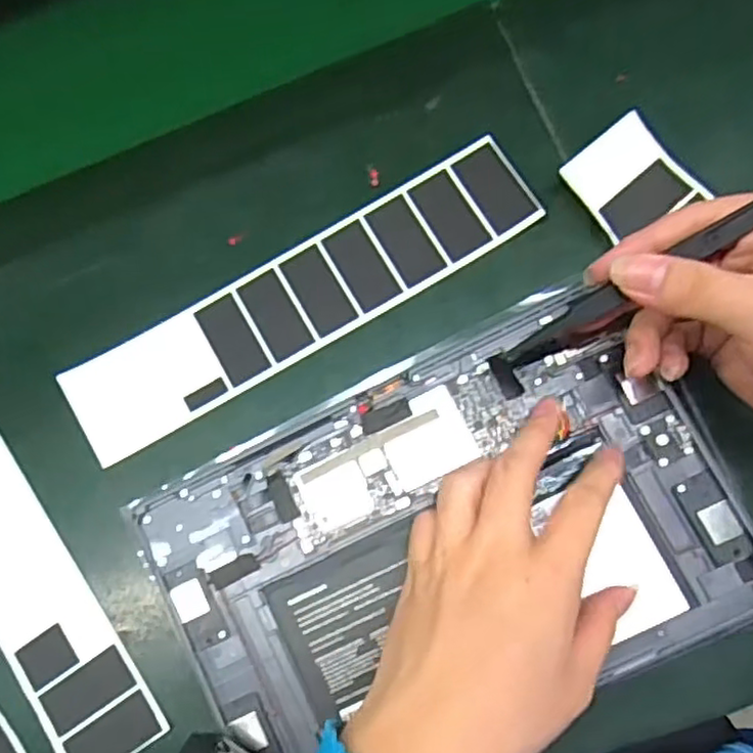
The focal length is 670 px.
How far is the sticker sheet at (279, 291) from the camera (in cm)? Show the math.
Opposite edges: (80, 428), (522, 179)
True size ≈ 27.4 cm
Size in pixels = √((522 − 80)² + (428 − 179)²) = 507 px
Distance = focal length × true size / size in pixels = 670 × 27.4 / 507 = 36.2 cm
